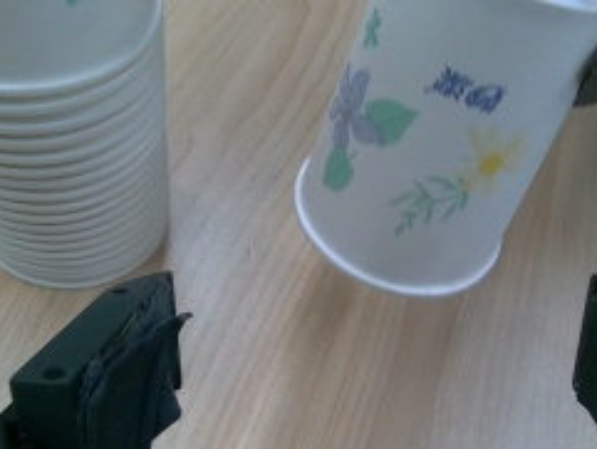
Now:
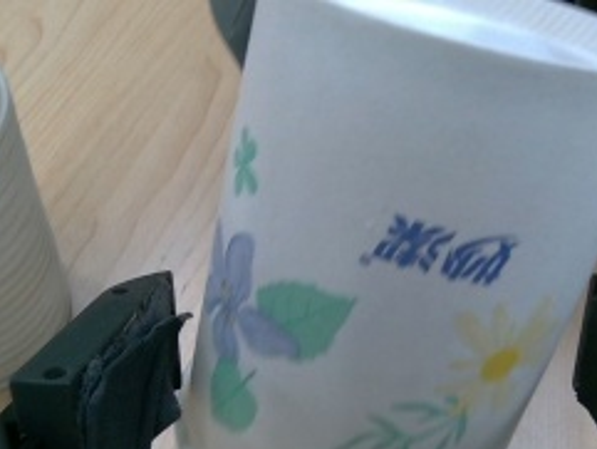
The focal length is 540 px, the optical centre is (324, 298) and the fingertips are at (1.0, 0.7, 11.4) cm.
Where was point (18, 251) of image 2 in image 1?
[146, 149]
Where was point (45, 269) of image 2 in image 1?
[160, 172]
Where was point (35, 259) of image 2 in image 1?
[156, 160]
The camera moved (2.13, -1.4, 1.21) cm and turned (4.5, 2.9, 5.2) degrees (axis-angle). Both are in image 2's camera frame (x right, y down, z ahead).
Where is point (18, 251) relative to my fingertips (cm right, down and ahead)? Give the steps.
Match in image 1: (146, 149)
Lens distortion: small
With the camera's turn undone = (146, 149) rotated by (-4.5, -2.9, -5.2) degrees = (108, 209)
Disparity in x = 108 − 18 = 90 px
Pixels from centre = 108 − 324 = -216 px
Depth = (focal length × move right − pixels from centre × move ahead) ÷ disparity = (540 × 2.13 − (-216) × 1.21) ÷ 90 = (1150.2 − (-261.36)) ÷ 90 = 1411.56 ÷ 90 = 15.7 cm
Right of the camera = (x − centre x) × depth ÷ focal length = (18 − 324) × 15.7 ÷ 540 = -8.9 cm
Down from the camera = (y − centre y) × depth ÷ focal length = (251 − 298) × 15.7 ÷ 540 = -1.4 cm
Offset = (right, down, depth) − fingertips = (-8.9, -1.4, 15.7) − (1.0, 0.7, 11.4) = (-9.9, -2.1, 4.3) cm
Between the fingers? no
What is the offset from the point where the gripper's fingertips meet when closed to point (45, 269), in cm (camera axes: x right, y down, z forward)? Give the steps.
Match in image 1: (160, 172)
Lens distortion: small
With the camera's turn undone = (160, 172) rotated by (-4.5, -2.9, -5.2) degrees = (123, 231)
Disparity in x = 123 − 45 = 78 px
Pixels from centre = 123 − 324 = -201 px
Depth = (focal length × move right − pixels from centre × move ahead) ÷ disparity = (540 × 2.13 − (-201) × 1.21) ÷ 78 = (1150.2 − (-243.21)) ÷ 78 = 1393.41 ÷ 78 = 17.9 cm
Right of the camera = (x − centre x) × depth ÷ focal length = (45 − 324) × 17.9 ÷ 540 = -9.2 cm
Down from the camera = (y − centre y) × depth ÷ focal length = (269 − 298) × 17.9 ÷ 540 = -1.0 cm
Offset = (right, down, depth) − fingertips = (-9.2, -1.0, 17.9) − (1.0, 0.7, 11.4) = (-10.2, -1.7, 6.5) cm
Between the fingers? no
